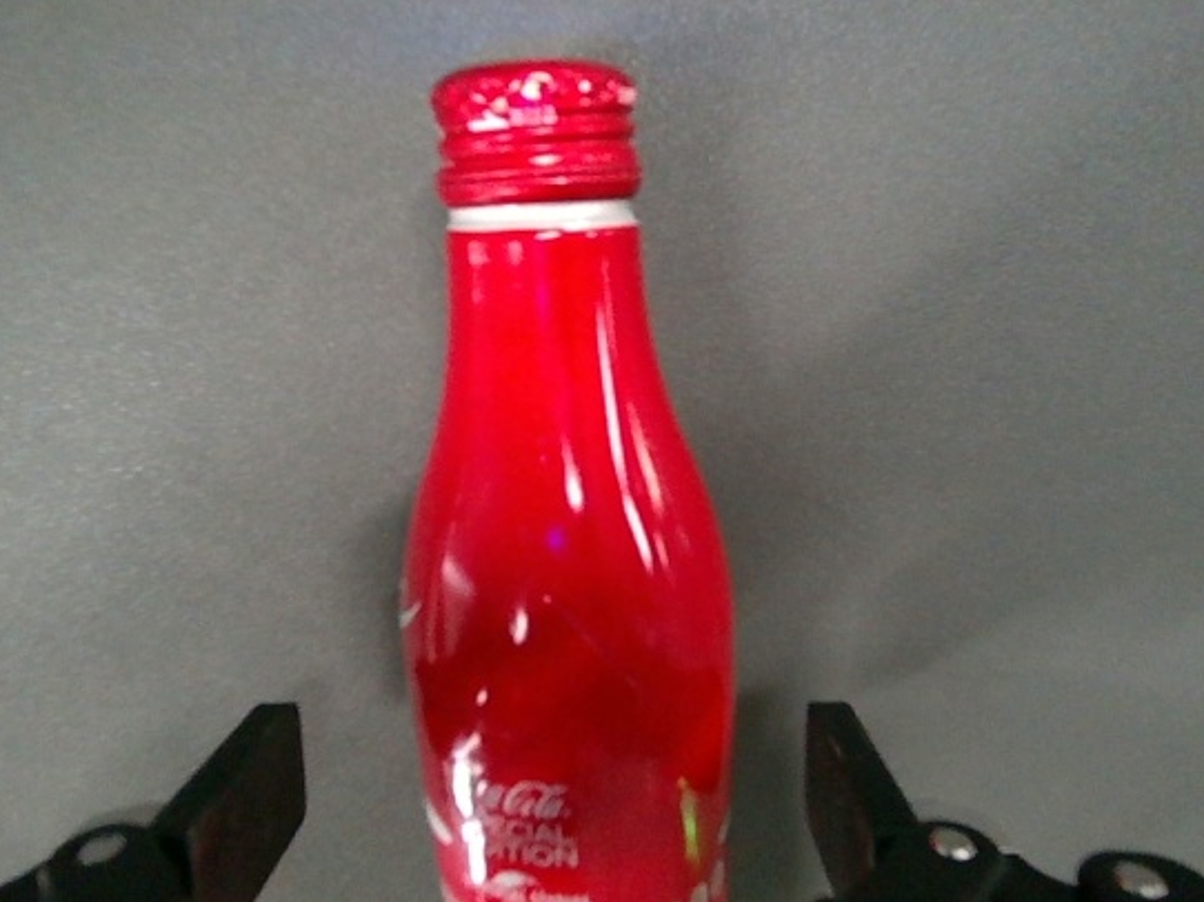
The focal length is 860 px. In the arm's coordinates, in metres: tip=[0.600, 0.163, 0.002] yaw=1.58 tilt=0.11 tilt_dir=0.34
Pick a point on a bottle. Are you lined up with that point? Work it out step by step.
Bottle: pixel (567, 603)
Spot straight below the gripper: (544, 719)
Gap right in the picture ≈ 0.005 m
Gap up in the picture ≈ 0.034 m
Picture right, in the arm's axes = (cos(yaw), sin(yaw)) = (cos(1.58), sin(1.58)) = (-0.009, 1.000)
Picture up, in the arm's axes = (-sin(yaw), cos(yaw)) = (-1.000, -0.009)
Move = gap right * picture right + gap up * picture up = 0.005 * (-0.009, 1.000) + 0.034 * (-1.000, -0.009) = (-0.034, 0.005) m
New position = tip + move = (0.600, 0.163) + (-0.034, 0.005) = (0.566, 0.168) m
Length of the move = sqrt((-0.034)^2 + 0.005^2) = 0.034 m
Lined up (within 0.02 m)? 0.034 >= 0.02, so no
